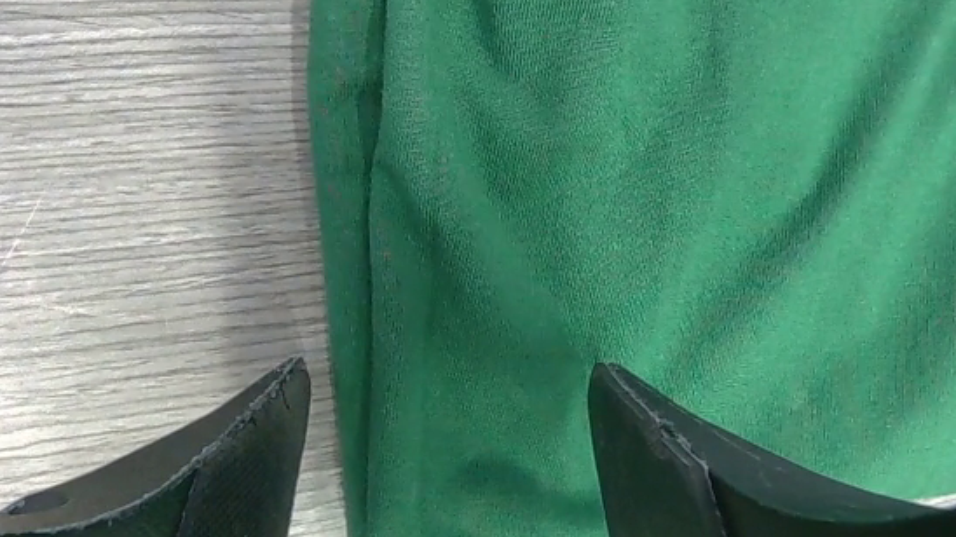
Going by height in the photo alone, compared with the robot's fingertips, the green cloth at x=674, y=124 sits higher.
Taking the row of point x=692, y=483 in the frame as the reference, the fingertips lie above it.
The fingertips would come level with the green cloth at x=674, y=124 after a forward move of 0.044 m.
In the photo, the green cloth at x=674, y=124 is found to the right of the gripper.
